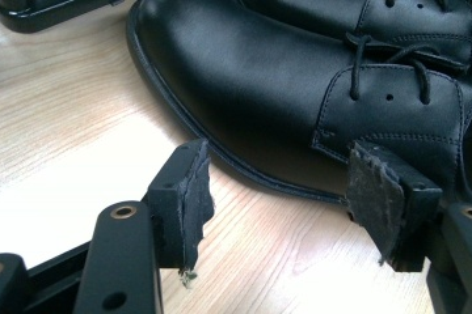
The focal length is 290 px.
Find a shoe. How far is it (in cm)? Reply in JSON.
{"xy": [274, 92], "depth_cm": 15.4}
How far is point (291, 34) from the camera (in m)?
0.164
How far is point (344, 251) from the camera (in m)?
0.206
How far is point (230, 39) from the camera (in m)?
0.162
